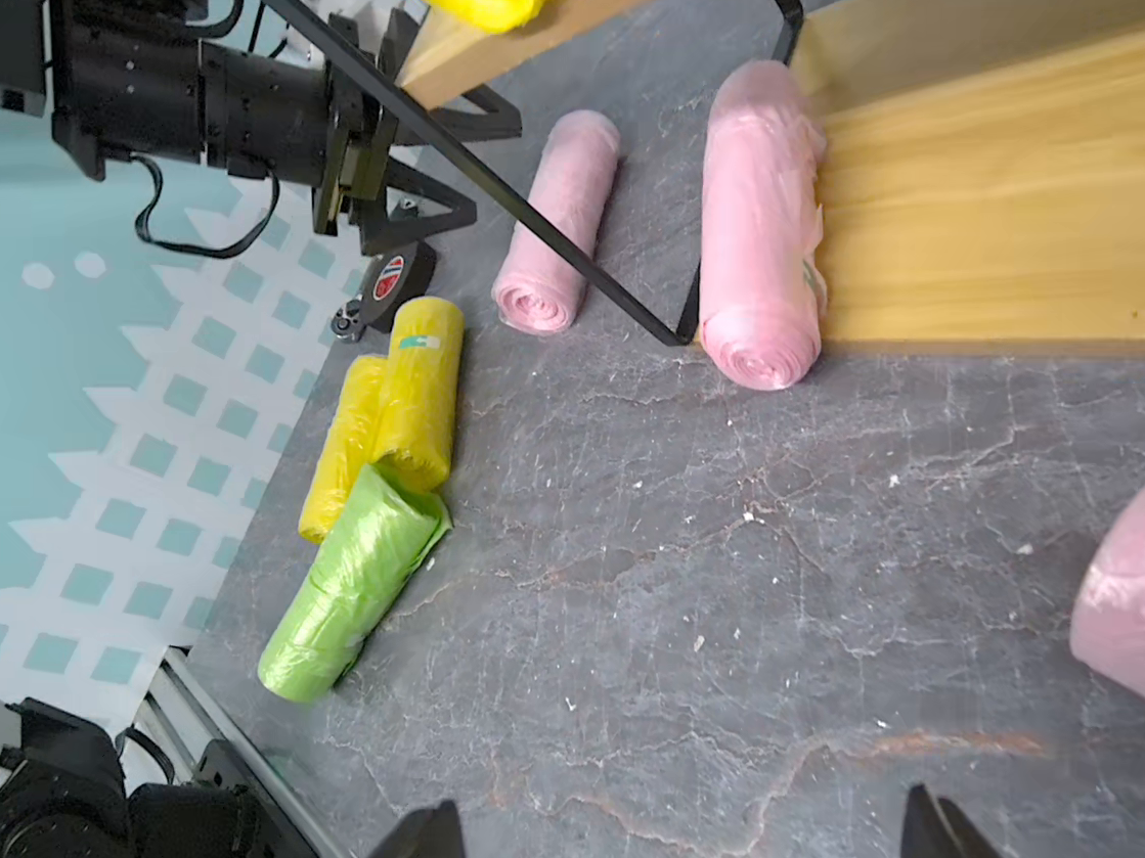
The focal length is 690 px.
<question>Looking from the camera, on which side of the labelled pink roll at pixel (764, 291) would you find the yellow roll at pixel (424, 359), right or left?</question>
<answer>left</answer>
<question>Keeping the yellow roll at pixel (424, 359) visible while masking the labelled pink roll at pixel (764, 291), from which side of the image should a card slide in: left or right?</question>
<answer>right</answer>
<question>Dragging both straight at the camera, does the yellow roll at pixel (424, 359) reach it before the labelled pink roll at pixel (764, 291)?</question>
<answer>no</answer>
